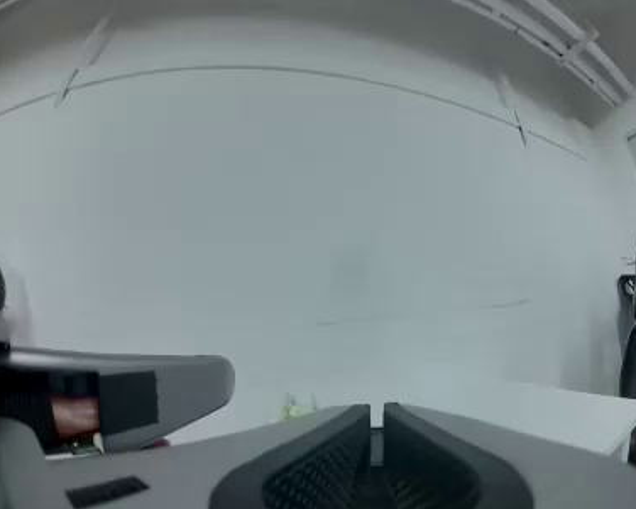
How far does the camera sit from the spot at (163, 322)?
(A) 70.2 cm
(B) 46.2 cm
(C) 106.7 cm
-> (A)
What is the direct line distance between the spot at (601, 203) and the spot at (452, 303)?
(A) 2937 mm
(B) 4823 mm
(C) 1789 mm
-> (C)
